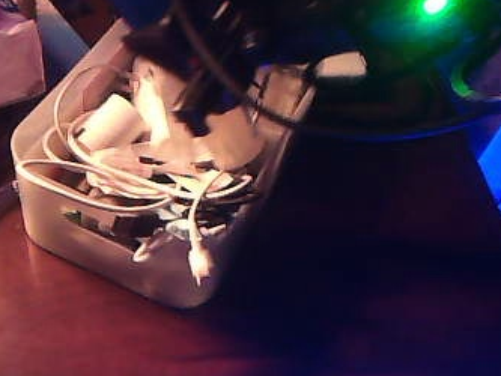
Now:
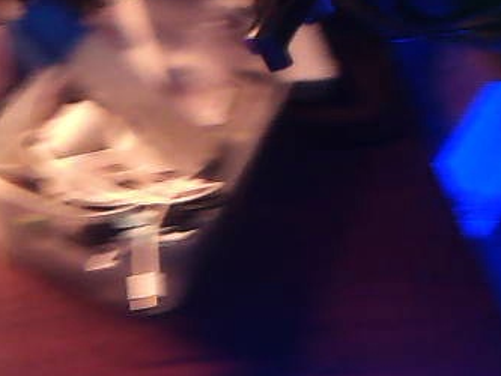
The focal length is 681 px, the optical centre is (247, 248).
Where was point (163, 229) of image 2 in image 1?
[196, 223]
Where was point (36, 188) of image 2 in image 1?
[71, 181]
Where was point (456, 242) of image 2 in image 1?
[488, 240]
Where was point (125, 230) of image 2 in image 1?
[159, 224]
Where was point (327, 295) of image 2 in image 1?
[357, 292]
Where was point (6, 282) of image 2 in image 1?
[39, 273]
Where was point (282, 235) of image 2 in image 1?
[312, 231]
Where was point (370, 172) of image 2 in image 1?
[401, 168]
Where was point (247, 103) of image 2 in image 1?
[279, 97]
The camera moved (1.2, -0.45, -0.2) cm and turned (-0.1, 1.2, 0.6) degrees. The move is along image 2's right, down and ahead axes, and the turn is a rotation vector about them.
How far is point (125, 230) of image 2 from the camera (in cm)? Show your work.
Same point in image 1: (159, 224)
Lens distortion: small
With the camera's turn undone = (159, 224) rotated by (0.1, -1.2, -0.6) degrees = (144, 224)
Parallax in x = 144 - 125 = 19 px
Pixels from centre = 144 - 247 = -103 px
Depth = (focal length * move right - pixels from centre * move ahead) / parallax = (681 * 1.2 - (-103) * (-0.2)) / 19 = (817.2 - 20.6) / 19 = 796.6 / 19 = 41.9 cm
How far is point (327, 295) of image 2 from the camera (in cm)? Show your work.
Same point in image 1: (357, 292)
Lens distortion: small
With the camera's turn undone = (357, 292) rotated by (0.1, -1.2, -0.6) degrees = (343, 290)
Parallax in x = 343 - 327 = 16 px
Pixels from centre = 343 - 247 = 96 px
Depth = (focal length * move right - pixels from centre * move ahead) / parallax = (681 * 1.2 - 96 * (-0.2)) / 16 = (817.2 - (-19.2)) / 16 = 836.4 / 16 = 52.3 cm
